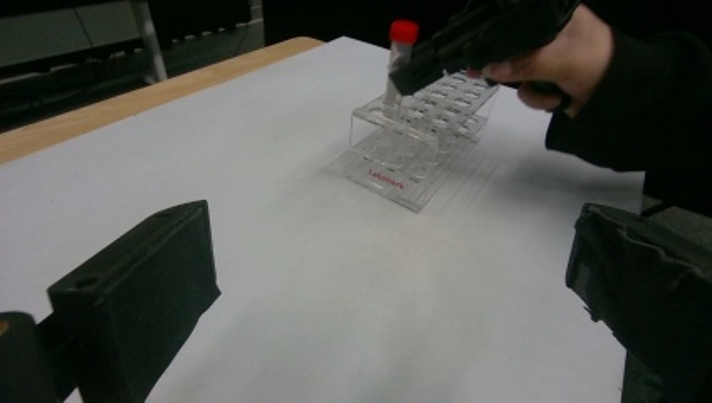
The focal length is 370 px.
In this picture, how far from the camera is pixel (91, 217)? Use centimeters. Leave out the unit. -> 28.9
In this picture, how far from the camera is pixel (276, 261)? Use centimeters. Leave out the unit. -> 27.2
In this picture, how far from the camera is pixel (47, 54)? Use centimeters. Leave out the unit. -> 137.1
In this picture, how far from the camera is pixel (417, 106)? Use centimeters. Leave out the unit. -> 32.8
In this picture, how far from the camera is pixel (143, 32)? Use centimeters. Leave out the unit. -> 154.1
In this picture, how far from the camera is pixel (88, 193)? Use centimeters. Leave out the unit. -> 30.8
